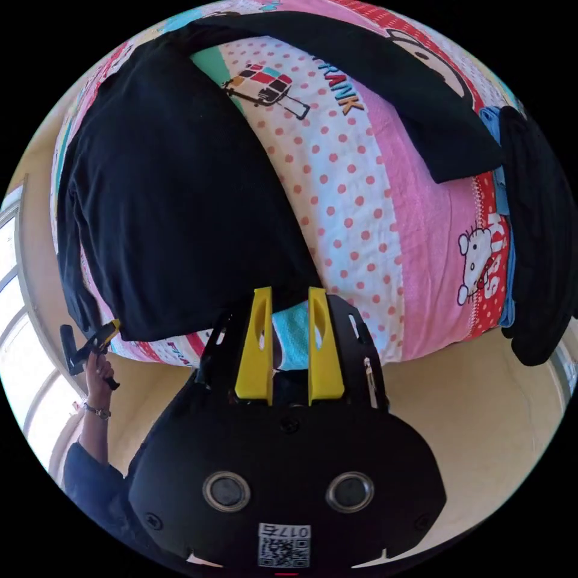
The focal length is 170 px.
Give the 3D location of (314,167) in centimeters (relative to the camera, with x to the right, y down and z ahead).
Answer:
(2.0, -11.3, 12.4)

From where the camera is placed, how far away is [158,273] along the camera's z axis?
172 mm

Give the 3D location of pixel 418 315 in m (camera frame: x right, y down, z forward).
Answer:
(0.130, 0.020, 0.146)

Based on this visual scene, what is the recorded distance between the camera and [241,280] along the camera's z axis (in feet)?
0.543

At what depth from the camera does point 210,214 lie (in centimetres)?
14.3

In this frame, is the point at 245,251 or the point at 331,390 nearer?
the point at 331,390

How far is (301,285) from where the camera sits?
16.0cm

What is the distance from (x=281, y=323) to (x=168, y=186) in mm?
195

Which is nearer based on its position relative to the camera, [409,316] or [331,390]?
[331,390]

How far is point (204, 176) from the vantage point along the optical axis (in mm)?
128

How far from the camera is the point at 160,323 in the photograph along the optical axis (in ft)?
0.664

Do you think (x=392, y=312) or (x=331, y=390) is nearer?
(x=331, y=390)

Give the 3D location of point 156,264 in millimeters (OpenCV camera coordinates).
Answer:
(-166, -39, 168)

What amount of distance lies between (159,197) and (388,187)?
0.229 m

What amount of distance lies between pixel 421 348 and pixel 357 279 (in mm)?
122

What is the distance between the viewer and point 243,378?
0.212ft

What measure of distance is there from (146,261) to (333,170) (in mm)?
234

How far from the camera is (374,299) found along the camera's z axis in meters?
0.151

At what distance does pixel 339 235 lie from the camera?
0.463ft

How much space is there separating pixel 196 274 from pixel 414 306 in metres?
0.228

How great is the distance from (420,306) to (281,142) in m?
0.205
